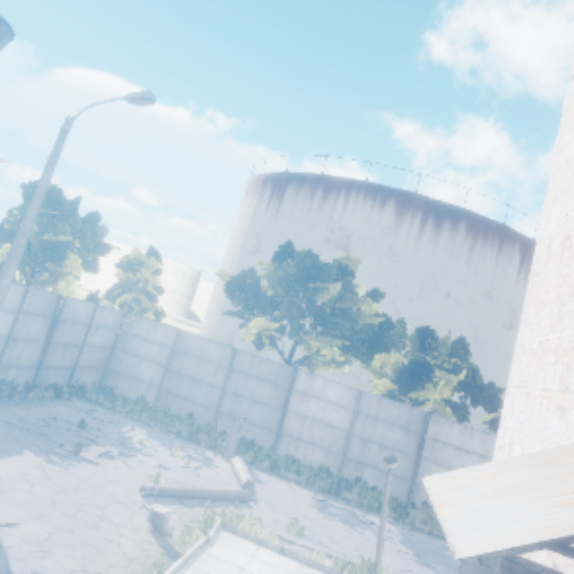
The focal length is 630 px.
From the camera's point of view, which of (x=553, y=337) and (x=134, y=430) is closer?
(x=553, y=337)

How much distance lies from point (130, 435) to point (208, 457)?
2968mm

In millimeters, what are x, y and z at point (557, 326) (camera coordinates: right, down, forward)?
(4000, 470, 10044)

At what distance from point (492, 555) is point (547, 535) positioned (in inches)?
13.5

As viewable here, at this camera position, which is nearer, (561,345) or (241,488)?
(561,345)

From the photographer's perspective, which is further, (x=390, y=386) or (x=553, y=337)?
(x=390, y=386)

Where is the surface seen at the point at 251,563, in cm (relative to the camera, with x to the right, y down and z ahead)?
(-86, 574, 1482)

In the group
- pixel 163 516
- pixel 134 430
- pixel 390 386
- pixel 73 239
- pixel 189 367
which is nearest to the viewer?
pixel 163 516

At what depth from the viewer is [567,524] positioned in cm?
434

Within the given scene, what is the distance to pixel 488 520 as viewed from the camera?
488 centimetres

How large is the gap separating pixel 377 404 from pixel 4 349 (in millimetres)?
15512

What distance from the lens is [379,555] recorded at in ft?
39.0

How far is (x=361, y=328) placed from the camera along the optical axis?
31.1 m

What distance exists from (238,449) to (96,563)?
1536cm

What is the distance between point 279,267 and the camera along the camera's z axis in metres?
30.5

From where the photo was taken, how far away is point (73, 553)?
12.0 metres

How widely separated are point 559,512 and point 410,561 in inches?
639

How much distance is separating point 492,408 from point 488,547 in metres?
29.7

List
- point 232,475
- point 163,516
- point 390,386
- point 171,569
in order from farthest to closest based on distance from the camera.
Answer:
1. point 390,386
2. point 232,475
3. point 163,516
4. point 171,569

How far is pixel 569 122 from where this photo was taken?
12359 millimetres

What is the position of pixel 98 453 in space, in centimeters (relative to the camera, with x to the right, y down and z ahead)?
(-549, 459, 1879)

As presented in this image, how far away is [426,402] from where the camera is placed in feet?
111

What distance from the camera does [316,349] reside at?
105 ft
